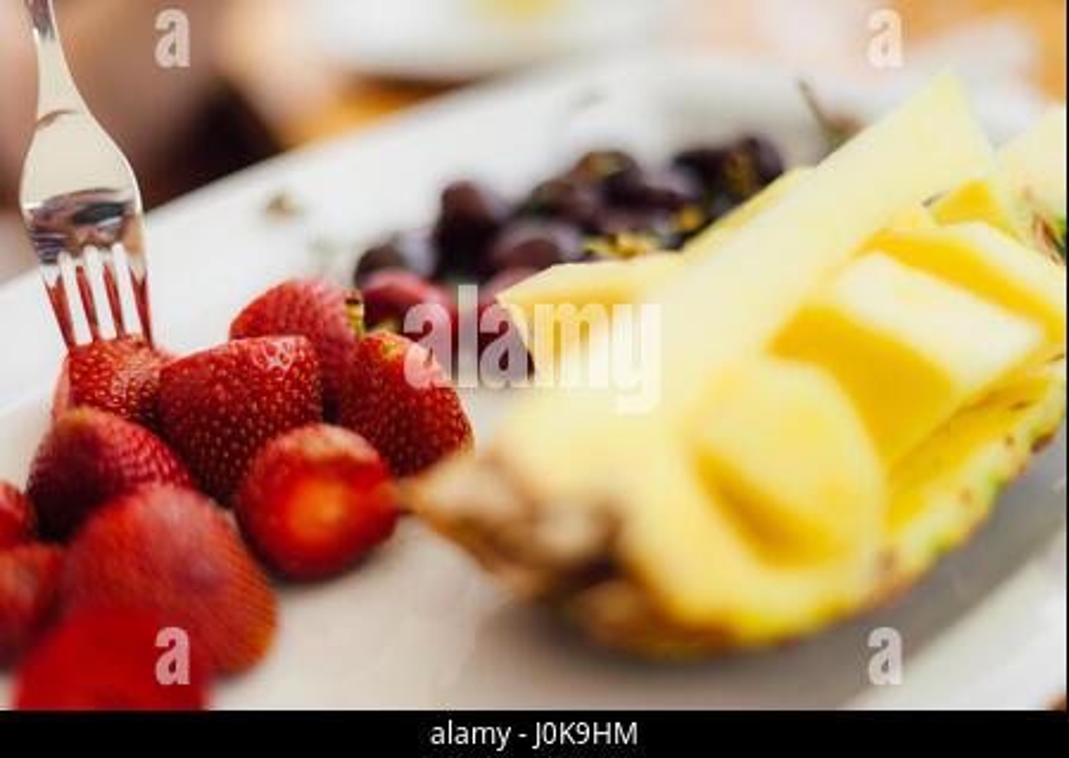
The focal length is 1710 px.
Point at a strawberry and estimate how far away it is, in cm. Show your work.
Location: (174, 573)
Edge pixels: (86, 526), (274, 626)
Span in pixels = √((274 − 86)² + (626 − 526)²) = 213 px
Physical span ≈ 4.1 cm
Depth = focal length × physical span ÷ span in pixels = 1710 × 4.1 ÷ 213 = 32.9 cm
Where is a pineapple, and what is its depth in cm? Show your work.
Location: (773, 424)
Edge pixels: (521, 595), (1015, 248)
Span in pixels = √((1015 − 521)² + (595 − 248)²) = 604 px
Physical span ≈ 10.8 cm
Depth = focal length × physical span ÷ span in pixels = 1710 × 10.8 ÷ 604 = 30.6 cm
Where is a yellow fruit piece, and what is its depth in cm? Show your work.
Location: (811, 236)
Edge pixels: (666, 362), (965, 103)
Span in pixels = √((965 − 666)² + (362 − 103)²) = 396 px
Physical span ≈ 8.0 cm
Depth = focal length × physical span ÷ span in pixels = 1710 × 8.0 ÷ 396 = 34.5 cm
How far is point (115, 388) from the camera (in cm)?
38.8
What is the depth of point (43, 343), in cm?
46.4
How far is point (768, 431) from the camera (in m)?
0.301
